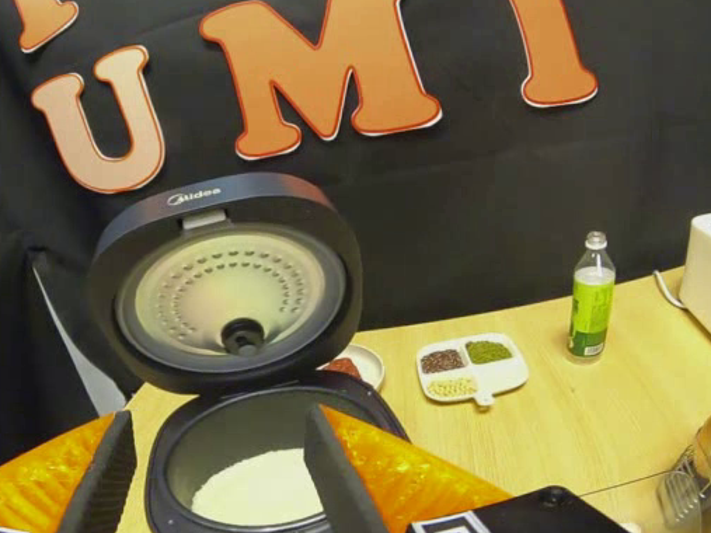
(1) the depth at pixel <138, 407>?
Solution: 717 mm
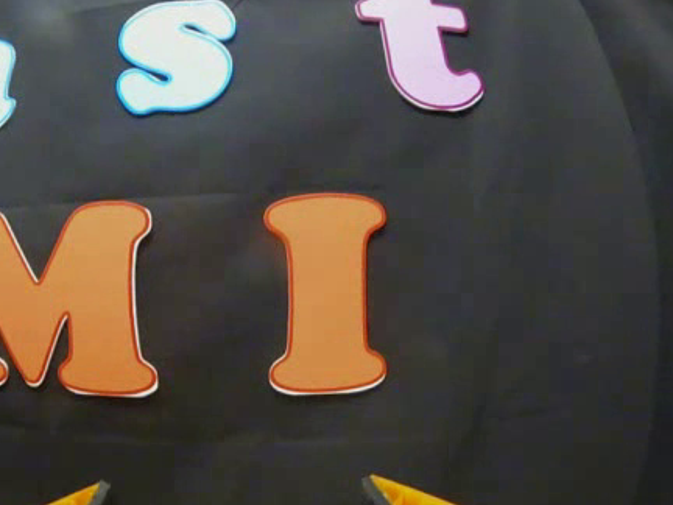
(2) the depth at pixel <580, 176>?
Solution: 740 mm
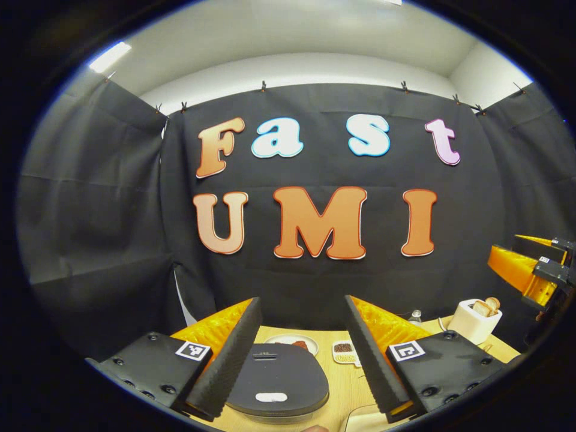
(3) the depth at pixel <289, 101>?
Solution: 794 mm
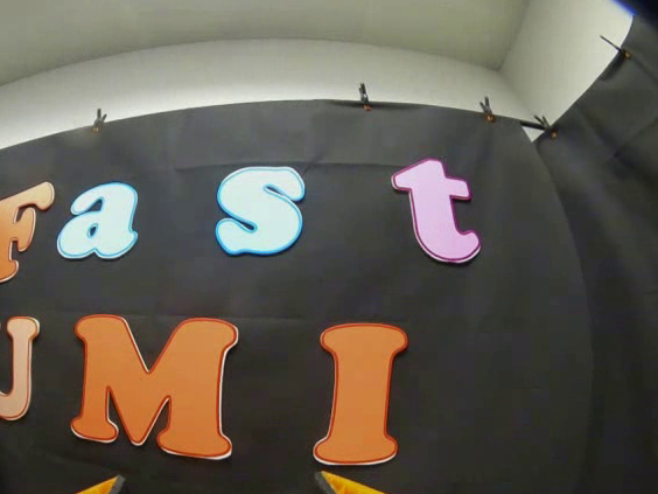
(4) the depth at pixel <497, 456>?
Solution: 601 mm
